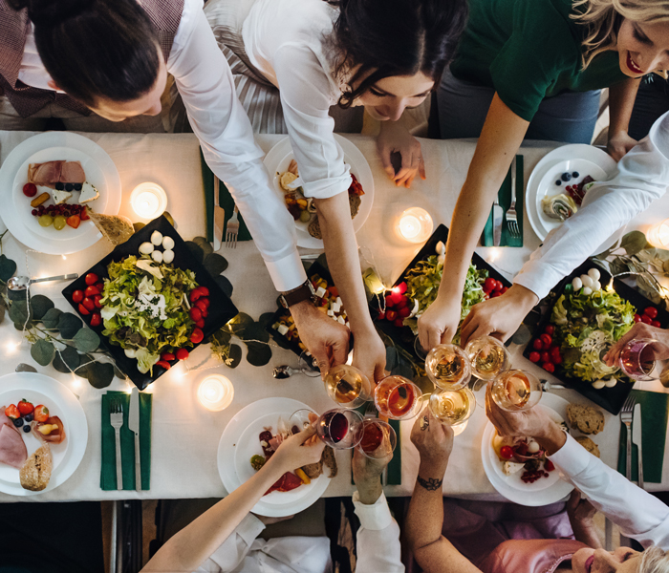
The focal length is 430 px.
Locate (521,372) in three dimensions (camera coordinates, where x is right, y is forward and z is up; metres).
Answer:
(0.53, 1.22, -0.24)

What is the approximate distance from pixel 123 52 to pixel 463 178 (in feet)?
3.46

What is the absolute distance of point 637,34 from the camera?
1.02 meters

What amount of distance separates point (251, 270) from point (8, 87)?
95 cm

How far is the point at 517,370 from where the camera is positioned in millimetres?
1237

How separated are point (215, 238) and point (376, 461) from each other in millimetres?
841

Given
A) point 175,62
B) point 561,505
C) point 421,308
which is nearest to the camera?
point 175,62

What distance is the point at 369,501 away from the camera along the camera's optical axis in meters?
1.32

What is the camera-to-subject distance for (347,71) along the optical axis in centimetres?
101

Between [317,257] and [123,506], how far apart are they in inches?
42.6

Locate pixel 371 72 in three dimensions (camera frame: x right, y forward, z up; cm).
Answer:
(8, 95, 48)

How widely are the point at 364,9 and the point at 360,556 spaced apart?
154cm

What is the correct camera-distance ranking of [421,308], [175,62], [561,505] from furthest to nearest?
[561,505] → [421,308] → [175,62]

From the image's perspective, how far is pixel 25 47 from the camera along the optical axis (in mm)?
1030

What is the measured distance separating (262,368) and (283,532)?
667mm

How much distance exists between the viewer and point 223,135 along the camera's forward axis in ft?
3.99

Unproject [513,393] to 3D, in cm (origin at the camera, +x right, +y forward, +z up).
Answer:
(52, 125, -31)

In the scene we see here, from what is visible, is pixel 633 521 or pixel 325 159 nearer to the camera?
pixel 325 159

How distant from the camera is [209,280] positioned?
133 cm

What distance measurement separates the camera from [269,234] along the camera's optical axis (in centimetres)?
126

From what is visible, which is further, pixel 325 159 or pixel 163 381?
pixel 163 381

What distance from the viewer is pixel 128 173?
1404mm

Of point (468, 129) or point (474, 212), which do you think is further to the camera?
point (468, 129)
